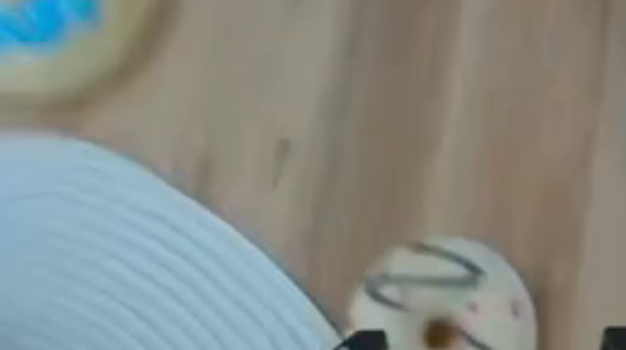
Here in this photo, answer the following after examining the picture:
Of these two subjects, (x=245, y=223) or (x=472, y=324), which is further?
(x=245, y=223)

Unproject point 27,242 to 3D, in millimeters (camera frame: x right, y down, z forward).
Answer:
(-91, 23, 268)

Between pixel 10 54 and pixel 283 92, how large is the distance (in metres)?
0.09

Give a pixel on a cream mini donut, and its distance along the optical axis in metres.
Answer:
[441,334], 0.182 metres

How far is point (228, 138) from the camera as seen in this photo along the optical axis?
25.1 cm

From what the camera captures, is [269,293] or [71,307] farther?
[71,307]

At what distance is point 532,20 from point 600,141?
0.138 feet

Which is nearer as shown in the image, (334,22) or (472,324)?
(472,324)

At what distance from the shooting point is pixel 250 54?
0.26 m

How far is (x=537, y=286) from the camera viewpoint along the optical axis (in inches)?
7.59

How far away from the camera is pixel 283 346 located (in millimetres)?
216

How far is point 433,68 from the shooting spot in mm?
227

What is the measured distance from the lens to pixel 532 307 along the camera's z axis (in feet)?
0.60

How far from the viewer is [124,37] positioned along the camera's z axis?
0.27 metres

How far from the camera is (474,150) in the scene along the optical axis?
0.698 ft

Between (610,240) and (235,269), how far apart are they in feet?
0.35

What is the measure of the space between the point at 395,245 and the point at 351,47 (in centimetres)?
6.5

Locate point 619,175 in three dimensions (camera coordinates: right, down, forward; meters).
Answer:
(0.079, 0.000, 0.193)
